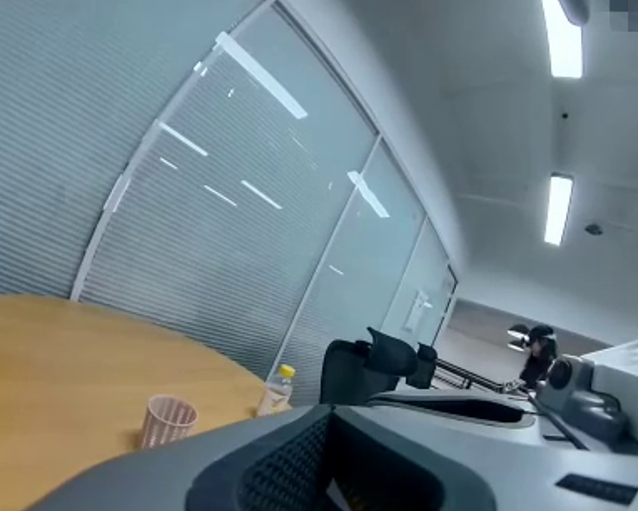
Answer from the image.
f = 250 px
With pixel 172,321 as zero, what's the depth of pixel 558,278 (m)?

1.84

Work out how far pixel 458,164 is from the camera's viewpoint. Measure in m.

2.77

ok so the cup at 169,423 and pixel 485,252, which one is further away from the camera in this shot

pixel 485,252

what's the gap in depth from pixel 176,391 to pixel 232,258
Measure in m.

0.64

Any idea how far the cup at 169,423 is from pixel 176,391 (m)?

0.29

